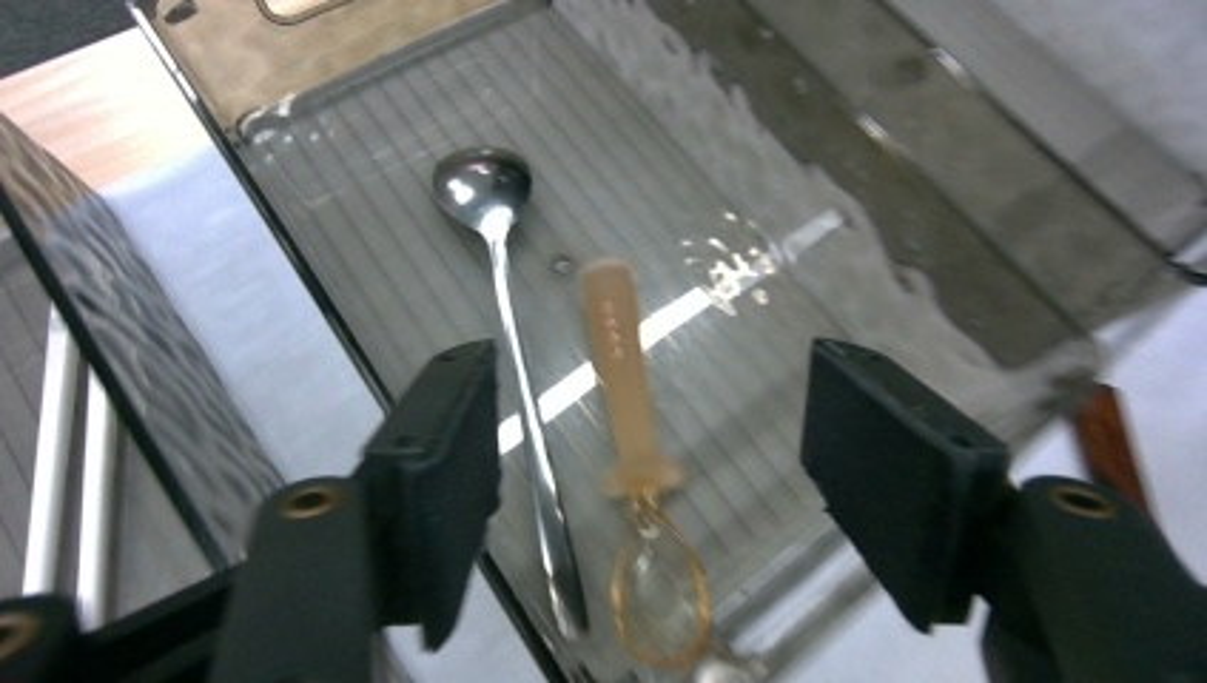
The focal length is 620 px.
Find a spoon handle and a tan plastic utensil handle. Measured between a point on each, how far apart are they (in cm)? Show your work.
Spoon handle: at (559, 562), depth ~ 19.4 cm
Tan plastic utensil handle: at (647, 473), depth ~ 20.3 cm
Difference across the image ~ 3.8 cm
Depth difference = 20.3 - 19.4 = 0.9 cm
Straight-line distance = sqrt(difference across the image**2 + depth difference**2) = sqrt(3.8**2 + 0.9**2) = 3.9 cm
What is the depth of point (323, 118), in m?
0.251
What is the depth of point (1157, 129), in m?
0.277
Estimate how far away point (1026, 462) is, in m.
0.222
